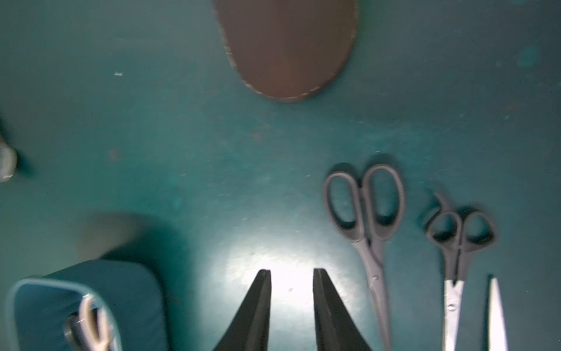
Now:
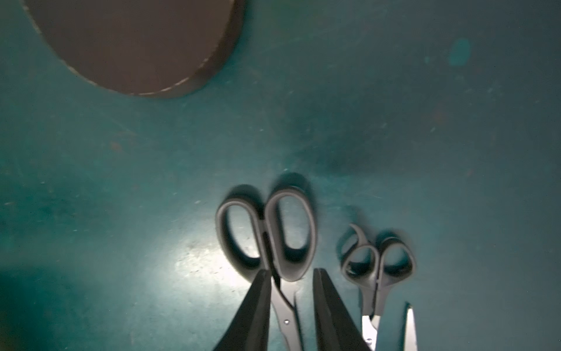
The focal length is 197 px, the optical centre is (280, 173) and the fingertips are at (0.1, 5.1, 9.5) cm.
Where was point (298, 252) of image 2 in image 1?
[387, 218]
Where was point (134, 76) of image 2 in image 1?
[284, 86]
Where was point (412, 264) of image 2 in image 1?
[493, 234]
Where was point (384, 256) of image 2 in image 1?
[466, 225]
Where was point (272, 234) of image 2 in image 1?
[367, 200]
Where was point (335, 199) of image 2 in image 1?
[419, 175]
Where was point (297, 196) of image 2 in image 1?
[389, 170]
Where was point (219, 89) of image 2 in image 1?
[331, 94]
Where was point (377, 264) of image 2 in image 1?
[460, 231]
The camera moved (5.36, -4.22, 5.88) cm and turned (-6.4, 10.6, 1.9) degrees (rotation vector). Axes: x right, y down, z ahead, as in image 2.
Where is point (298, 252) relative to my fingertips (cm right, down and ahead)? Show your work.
Match in image 1: (387, 218)
Lens distortion: small
With the camera's turn undone = (387, 218) rotated by (6.4, -10.6, -1.9) degrees = (343, 190)
Parallax in y = 190 - 252 = -62 px
Pixels from centre = 190 - 173 = 17 px
Depth = (focal length · move down - pixels from centre · move ahead) / parallax = (197 · (-4.22) - 17 · 5.88) / (-62) = (-831.34 - 99.96) / (-62) = -931.3 / (-62) = 15.0 cm
Right of the camera ≈ 1.4 cm
Down from the camera ≈ 5.6 cm
Offset = (right, down, depth) - fingertips = (1.4, 5.6, 15.0) - (0.1, 5.1, 9.5) = (1.3, 0.5, 5.5) cm
Between the fingers? no
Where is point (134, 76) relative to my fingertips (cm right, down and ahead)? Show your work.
Match in image 1: (284, 86)
Lens distortion: small
With the camera's turn undone = (284, 86) rotated by (6.4, -10.6, -1.9) degrees = (243, 57)
Parallax in x = 243 - 134 = 109 px
Pixels from centre = 243 - 280 = -37 px
Depth = (focal length · move right - pixels from centre · move ahead) / parallax = (197 · 5.36 - (-37) · 5.88) / 109 = (1055.92 - (-217.56)) / 109 = 1273.48 / 109 = 11.7 cm
Right of the camera ≈ -8.8 cm
Down from the camera ≈ -5.4 cm
Offset = (right, down, depth) - fingertips = (-8.8, -5.4, 11.7) - (0.1, 5.1, 9.5) = (-8.9, -10.5, 2.2) cm
Between the fingers? no
